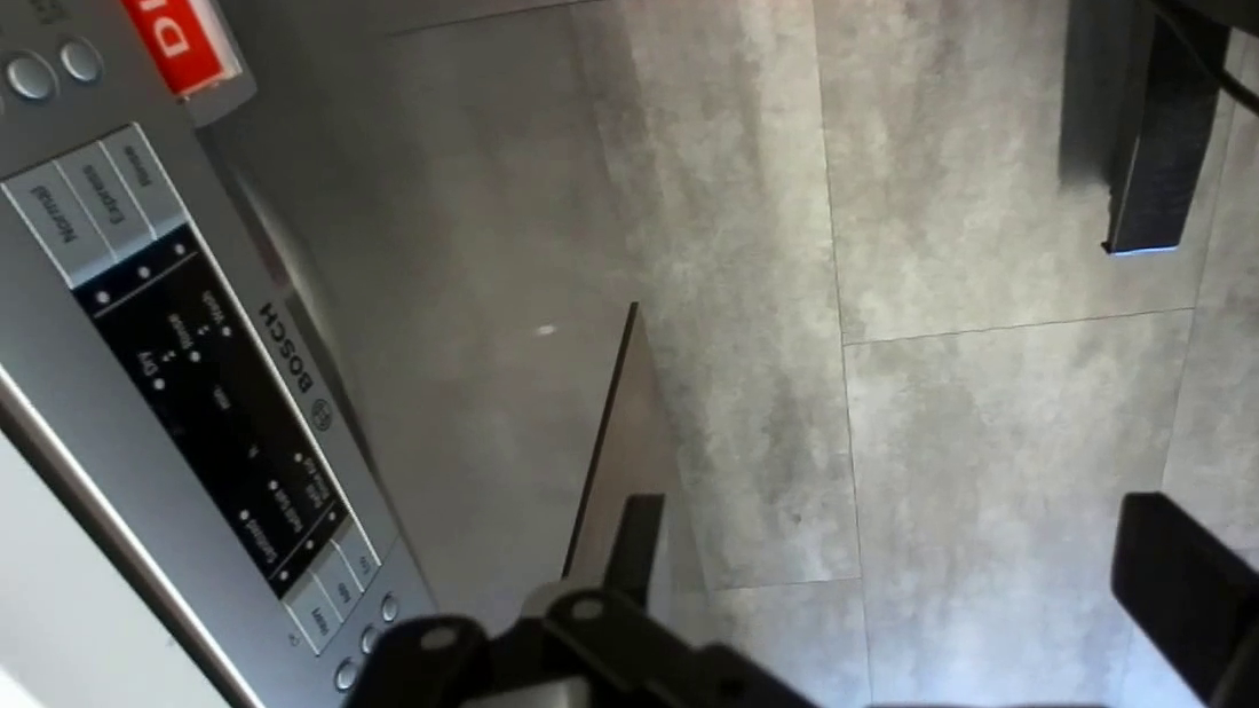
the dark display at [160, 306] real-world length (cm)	11
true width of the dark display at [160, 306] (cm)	4
